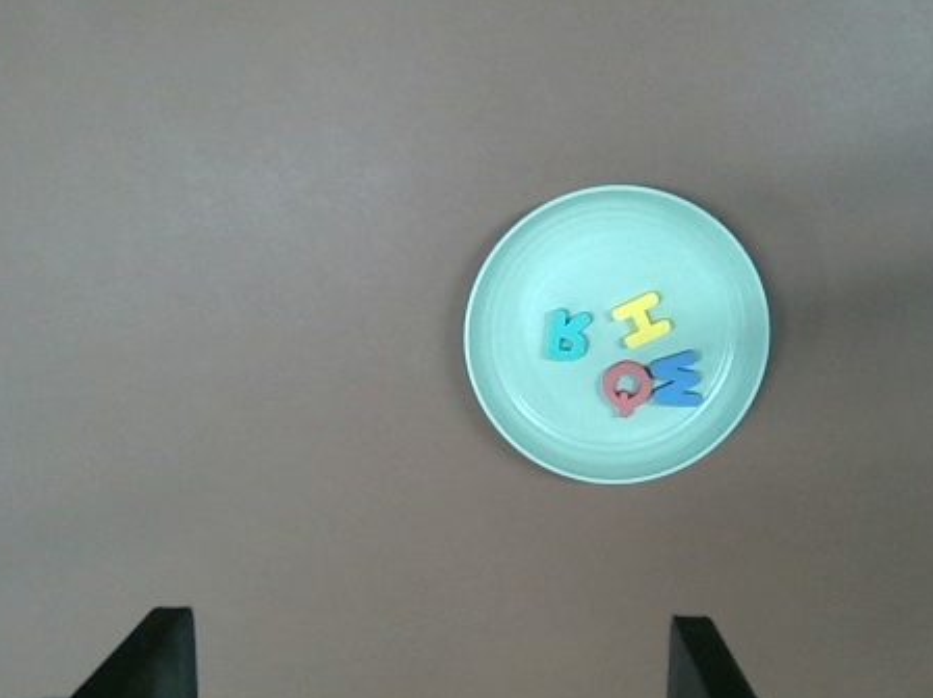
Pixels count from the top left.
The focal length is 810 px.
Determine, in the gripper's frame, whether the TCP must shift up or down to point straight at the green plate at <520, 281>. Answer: up
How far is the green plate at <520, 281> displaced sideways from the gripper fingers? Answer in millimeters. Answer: right: 34 millimeters
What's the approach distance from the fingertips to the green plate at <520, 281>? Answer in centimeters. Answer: 39.4 centimeters
